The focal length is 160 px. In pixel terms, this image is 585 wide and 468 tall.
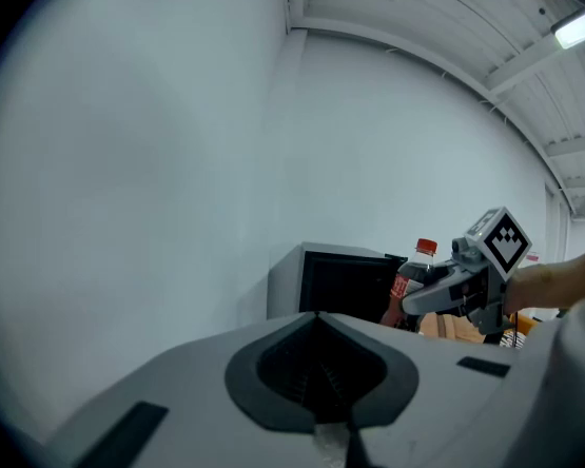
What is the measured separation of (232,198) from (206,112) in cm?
35.0

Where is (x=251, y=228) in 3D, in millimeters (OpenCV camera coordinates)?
(-220, -31, 846)

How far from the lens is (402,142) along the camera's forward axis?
830 mm

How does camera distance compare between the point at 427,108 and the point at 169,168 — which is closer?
the point at 169,168

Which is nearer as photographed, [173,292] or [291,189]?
[173,292]

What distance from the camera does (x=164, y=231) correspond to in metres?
0.328

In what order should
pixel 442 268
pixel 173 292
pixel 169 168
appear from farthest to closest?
1. pixel 173 292
2. pixel 169 168
3. pixel 442 268

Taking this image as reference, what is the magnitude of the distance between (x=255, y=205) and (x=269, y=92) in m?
0.747

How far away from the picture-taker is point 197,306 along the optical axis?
463 mm

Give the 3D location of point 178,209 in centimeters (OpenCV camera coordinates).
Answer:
(-29.2, -6.3, 36.8)

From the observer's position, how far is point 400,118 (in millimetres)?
818

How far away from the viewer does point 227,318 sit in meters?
0.680

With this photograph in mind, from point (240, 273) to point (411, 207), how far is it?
111.5cm

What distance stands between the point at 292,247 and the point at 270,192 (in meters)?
0.330

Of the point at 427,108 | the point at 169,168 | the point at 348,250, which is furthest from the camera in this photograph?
the point at 427,108

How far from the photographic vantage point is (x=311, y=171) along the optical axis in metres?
0.880

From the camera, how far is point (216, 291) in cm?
58.9

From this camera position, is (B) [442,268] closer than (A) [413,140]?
Yes

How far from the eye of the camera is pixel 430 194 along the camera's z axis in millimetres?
834

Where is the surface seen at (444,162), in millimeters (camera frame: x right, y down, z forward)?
(1100, -541, 808)

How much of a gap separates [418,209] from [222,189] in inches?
44.14

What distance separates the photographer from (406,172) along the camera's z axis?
0.840 metres

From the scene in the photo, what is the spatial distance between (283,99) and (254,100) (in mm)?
271
